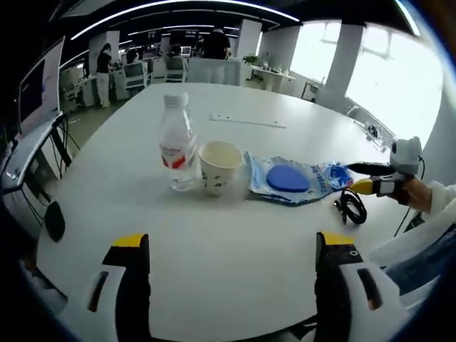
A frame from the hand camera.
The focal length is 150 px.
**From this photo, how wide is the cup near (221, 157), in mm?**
About 63 millimeters, judging by the image.

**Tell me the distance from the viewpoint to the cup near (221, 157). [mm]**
Close to 261 millimeters.

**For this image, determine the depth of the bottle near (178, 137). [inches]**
Maybe 7.6 inches.

